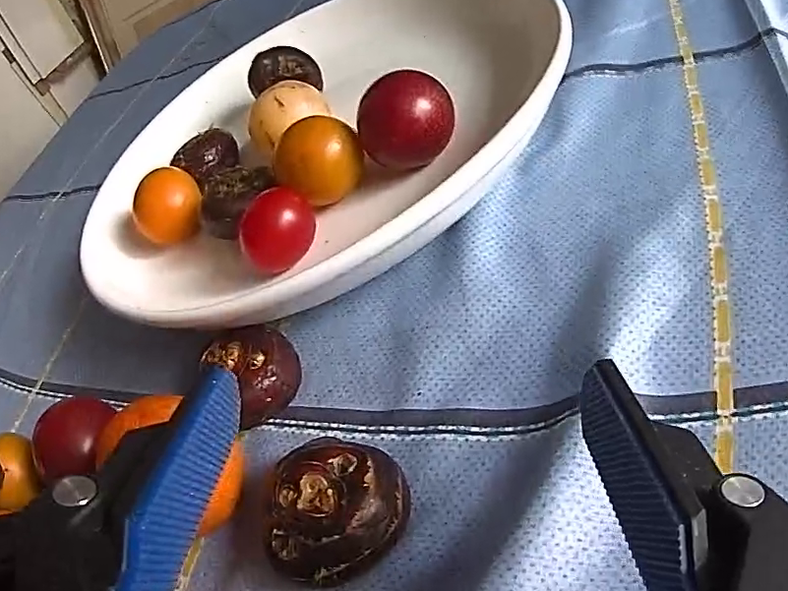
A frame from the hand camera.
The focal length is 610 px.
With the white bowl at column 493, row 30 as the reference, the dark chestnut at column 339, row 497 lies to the left in the picture.
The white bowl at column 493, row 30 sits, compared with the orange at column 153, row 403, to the right in the photo.
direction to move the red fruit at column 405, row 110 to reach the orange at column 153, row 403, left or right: left
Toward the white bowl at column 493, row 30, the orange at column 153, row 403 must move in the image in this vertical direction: up.
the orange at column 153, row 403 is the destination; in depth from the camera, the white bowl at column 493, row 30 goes closer
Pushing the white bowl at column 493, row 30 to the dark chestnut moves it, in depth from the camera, closer
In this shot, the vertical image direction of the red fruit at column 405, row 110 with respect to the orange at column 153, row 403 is up.
